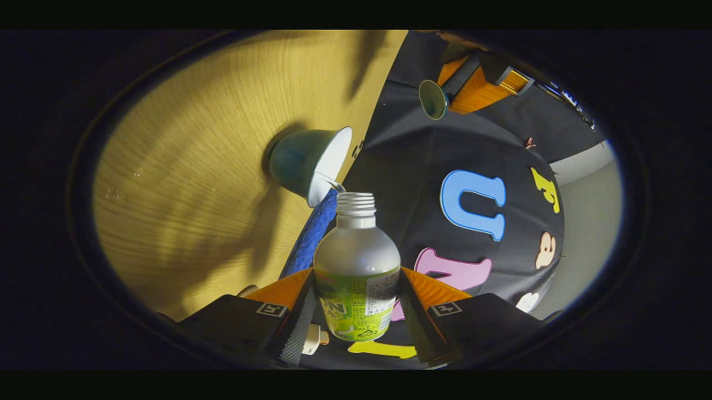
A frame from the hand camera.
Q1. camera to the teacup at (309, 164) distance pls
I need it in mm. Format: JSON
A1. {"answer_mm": 99}

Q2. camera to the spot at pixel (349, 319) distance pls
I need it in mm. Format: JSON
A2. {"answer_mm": 106}

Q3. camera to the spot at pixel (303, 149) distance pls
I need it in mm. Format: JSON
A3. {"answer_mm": 100}

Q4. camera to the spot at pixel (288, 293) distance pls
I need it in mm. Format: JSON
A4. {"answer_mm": 95}

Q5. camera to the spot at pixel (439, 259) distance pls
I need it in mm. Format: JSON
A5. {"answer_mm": 518}

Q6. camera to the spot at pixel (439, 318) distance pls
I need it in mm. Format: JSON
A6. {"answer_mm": 63}

